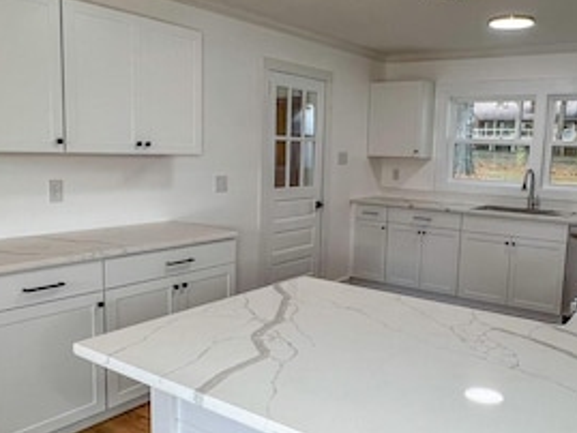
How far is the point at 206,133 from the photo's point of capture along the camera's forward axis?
13.1 feet

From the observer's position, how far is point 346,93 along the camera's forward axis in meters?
5.21

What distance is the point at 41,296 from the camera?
2578mm

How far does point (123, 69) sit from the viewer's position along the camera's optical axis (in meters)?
3.08

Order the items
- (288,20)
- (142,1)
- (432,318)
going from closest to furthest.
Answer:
(432,318) → (142,1) → (288,20)

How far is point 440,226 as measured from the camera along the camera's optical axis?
4.97 m

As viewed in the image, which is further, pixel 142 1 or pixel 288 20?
pixel 288 20

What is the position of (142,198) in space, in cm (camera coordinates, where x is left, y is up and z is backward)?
(87, 11, -363)

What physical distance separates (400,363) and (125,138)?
7.25 feet

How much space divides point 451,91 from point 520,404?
181 inches

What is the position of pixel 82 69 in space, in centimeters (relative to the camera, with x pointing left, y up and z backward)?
(98, 71, -291)

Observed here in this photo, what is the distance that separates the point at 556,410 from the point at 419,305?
77 cm

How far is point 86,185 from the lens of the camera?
3340 millimetres

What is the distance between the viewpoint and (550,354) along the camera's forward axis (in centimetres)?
141

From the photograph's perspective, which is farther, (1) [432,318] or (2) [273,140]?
(2) [273,140]

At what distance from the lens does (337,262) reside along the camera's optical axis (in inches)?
211

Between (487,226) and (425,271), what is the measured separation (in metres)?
0.71

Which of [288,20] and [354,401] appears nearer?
[354,401]

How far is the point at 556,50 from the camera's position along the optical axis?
15.4 ft

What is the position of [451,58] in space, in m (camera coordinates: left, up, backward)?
(-1.54, 1.46, -5.29)

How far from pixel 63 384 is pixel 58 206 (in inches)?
38.5

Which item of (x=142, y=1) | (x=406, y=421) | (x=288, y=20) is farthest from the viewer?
(x=288, y=20)

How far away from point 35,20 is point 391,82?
347 cm
